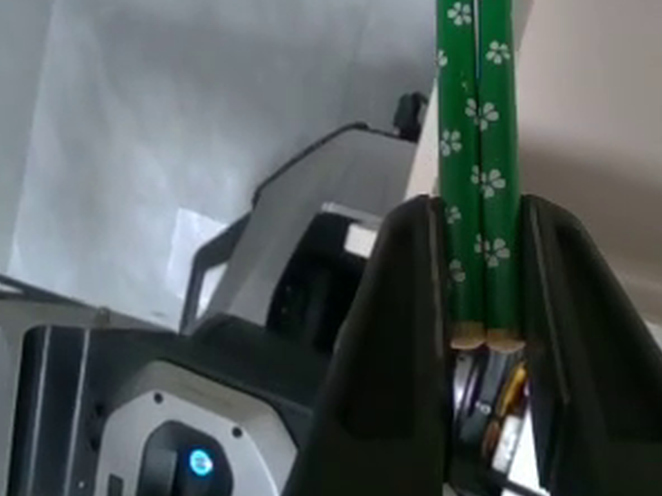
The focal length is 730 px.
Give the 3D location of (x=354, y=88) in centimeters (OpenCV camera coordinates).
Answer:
(3.5, -22.3, 101.9)

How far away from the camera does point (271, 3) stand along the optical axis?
1060 mm

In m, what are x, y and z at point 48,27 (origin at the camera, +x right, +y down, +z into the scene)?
(-0.453, -0.358, 1.245)

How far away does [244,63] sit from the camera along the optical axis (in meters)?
1.094

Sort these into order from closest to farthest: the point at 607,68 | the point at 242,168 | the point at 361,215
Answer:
the point at 607,68, the point at 361,215, the point at 242,168

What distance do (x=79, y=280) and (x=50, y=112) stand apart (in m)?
0.286

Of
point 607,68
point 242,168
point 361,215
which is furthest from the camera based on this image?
point 242,168

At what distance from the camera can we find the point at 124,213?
1.244 meters

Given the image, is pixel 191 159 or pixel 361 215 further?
pixel 191 159

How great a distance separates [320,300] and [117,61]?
2.037 ft

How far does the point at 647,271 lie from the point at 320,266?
0.367 meters

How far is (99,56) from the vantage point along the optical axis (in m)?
1.214

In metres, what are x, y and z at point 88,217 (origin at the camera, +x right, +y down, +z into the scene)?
(-0.399, -0.051, 1.280)

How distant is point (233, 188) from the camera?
1137mm

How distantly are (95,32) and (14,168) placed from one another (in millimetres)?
271

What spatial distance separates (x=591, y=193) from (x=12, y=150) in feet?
3.358

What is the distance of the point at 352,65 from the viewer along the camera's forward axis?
101.6cm

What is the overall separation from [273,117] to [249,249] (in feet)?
1.005

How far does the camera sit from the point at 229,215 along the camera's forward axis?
115.0cm

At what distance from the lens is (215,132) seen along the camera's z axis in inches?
44.72

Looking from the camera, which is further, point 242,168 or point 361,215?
point 242,168

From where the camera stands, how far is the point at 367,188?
75.2 centimetres
